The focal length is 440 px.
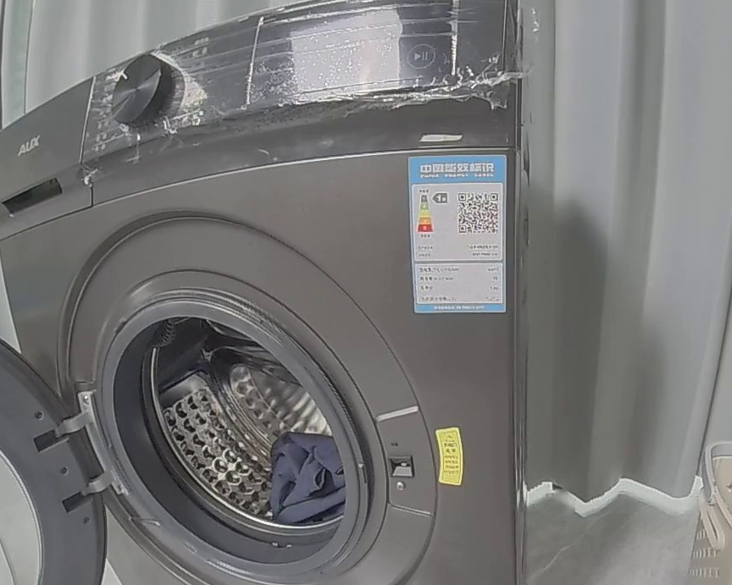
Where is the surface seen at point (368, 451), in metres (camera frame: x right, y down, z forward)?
(-0.003, 0.137, 0.380)

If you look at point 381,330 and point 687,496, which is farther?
point 687,496

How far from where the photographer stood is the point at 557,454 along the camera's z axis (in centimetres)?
90.9

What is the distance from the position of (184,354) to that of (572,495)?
2.907ft

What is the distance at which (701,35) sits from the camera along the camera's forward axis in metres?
0.66

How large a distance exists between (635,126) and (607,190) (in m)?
0.14

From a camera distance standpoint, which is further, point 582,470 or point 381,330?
point 582,470

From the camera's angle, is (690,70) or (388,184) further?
(690,70)

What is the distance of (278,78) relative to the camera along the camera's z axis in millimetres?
331

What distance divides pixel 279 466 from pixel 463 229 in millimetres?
485

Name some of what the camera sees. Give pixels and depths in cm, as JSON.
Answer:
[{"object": "bluish cloth", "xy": [305, 482], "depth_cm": 59.8}, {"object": "drum", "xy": [224, 423], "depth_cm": 75.3}]

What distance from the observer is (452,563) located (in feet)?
1.20

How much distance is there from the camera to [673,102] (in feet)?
2.38

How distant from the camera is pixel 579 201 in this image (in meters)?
0.80

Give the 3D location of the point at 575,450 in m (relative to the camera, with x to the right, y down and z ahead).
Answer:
(0.454, 0.349, 0.862)

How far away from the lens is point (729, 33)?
60.9cm

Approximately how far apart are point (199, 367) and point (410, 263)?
0.58 m

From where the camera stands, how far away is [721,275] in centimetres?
67.4
